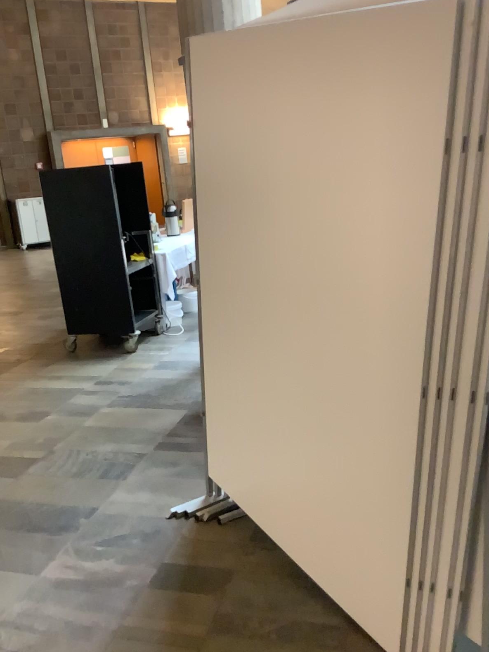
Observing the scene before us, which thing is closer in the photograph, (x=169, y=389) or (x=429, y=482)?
(x=429, y=482)

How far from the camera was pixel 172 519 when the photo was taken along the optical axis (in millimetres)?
2840

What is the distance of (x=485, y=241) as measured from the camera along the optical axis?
4.83 ft

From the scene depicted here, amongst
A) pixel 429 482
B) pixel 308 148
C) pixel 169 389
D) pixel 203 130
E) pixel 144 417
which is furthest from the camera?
pixel 169 389

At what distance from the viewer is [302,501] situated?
227 centimetres

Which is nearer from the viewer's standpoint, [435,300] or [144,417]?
[435,300]

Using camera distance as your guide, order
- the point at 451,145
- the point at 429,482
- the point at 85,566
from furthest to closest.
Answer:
the point at 85,566 > the point at 429,482 > the point at 451,145

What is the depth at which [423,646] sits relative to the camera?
1915mm

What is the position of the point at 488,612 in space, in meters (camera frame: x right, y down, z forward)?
(0.67, 0.78, 1.79)

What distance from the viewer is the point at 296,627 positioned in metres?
2.14

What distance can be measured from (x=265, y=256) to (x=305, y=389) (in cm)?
46

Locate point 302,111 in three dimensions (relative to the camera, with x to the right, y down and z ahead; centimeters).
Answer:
(16, -60, 185)

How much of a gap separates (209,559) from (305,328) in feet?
3.54

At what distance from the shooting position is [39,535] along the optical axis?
2824 millimetres

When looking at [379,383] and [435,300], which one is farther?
[379,383]

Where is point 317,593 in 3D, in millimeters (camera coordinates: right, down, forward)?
(256, 934, 2275)

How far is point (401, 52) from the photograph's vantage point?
1.50m

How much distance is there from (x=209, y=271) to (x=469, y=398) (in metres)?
1.22

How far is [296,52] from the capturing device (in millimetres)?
1821

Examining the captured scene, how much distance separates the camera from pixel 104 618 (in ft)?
7.43

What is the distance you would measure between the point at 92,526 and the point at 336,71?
2125 mm

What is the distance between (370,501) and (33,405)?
3.08 m

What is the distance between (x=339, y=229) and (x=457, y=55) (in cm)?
55
